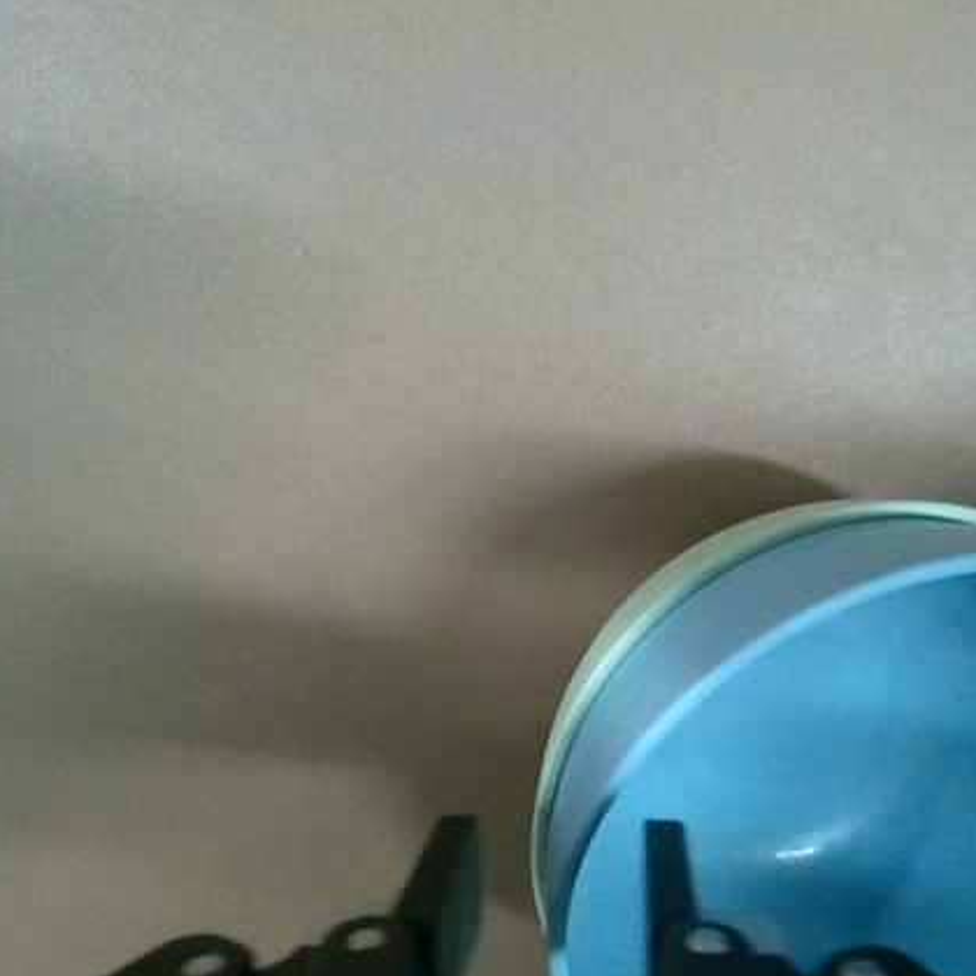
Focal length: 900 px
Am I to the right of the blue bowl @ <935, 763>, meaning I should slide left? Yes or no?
no
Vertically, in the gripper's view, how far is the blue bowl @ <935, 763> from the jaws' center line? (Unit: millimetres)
up 9 mm
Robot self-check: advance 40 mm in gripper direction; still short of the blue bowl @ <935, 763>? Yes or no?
yes
